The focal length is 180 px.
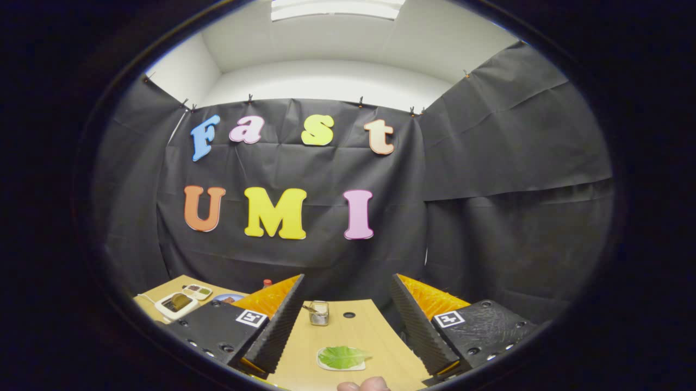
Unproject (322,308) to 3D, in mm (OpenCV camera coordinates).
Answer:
(-134, 552, 613)

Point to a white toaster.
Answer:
[175,306]

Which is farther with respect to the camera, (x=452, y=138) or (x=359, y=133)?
(x=359, y=133)

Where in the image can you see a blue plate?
(228,298)

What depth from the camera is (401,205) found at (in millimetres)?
997

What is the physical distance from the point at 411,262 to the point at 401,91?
145.1cm

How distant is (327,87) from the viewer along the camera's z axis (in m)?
1.022

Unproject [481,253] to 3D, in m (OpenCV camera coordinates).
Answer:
(0.545, 0.267, 0.558)

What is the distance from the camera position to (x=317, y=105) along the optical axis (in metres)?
0.988

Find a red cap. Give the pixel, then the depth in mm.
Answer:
(267, 282), 536 mm

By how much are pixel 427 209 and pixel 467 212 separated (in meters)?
0.328

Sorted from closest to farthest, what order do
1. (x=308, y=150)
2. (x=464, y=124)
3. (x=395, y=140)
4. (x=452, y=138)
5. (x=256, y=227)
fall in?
1. (x=464, y=124)
2. (x=452, y=138)
3. (x=256, y=227)
4. (x=308, y=150)
5. (x=395, y=140)

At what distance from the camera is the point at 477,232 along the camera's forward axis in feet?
1.977

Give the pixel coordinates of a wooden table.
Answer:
(348,336)

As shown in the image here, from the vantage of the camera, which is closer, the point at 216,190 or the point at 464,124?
the point at 464,124

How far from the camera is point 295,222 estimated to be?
0.905 meters

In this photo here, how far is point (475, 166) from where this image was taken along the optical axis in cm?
62.2

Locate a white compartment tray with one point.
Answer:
(197,291)

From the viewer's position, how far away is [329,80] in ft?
3.400

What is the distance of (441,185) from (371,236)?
1.659ft

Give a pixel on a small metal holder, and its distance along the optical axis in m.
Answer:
(319, 313), 0.565 m

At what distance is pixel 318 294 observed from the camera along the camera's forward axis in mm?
867

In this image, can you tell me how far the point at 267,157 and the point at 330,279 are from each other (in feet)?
2.913
